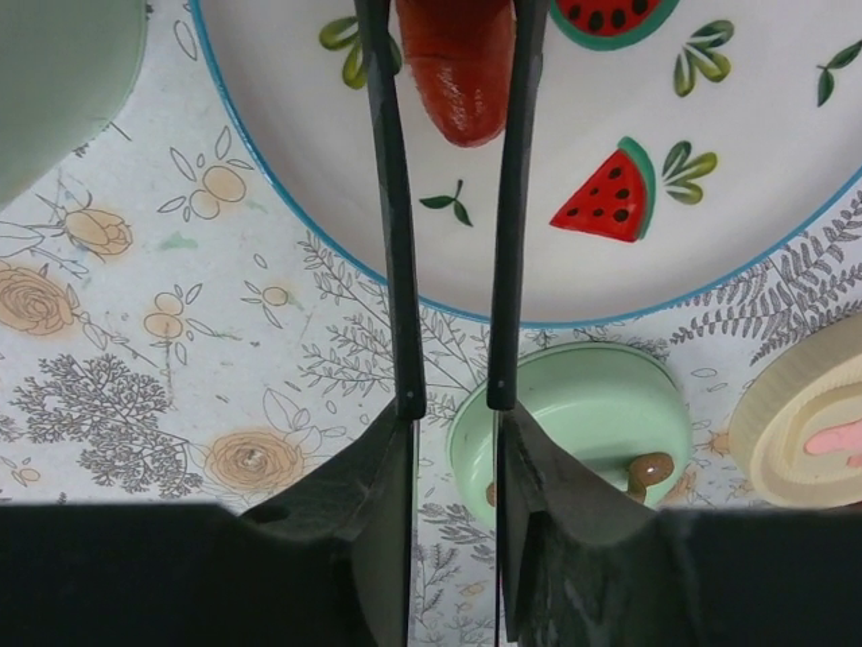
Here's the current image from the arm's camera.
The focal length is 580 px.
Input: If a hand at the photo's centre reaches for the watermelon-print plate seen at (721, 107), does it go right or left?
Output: right
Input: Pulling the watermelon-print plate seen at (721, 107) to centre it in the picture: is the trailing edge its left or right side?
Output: right
